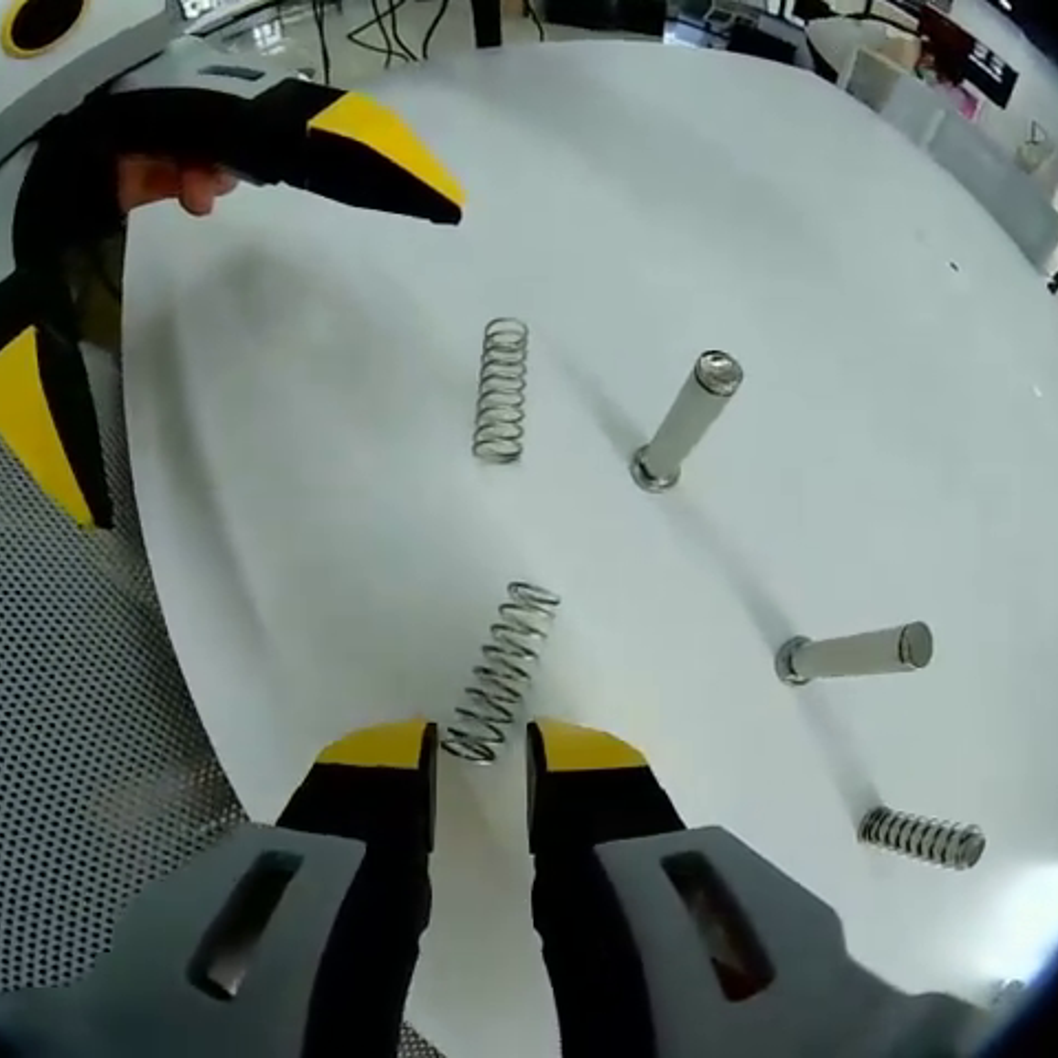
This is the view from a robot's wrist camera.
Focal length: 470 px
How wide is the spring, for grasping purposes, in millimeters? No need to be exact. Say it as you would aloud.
Seventeen millimetres
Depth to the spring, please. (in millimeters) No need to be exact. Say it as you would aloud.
One hundred thirty-one millimetres
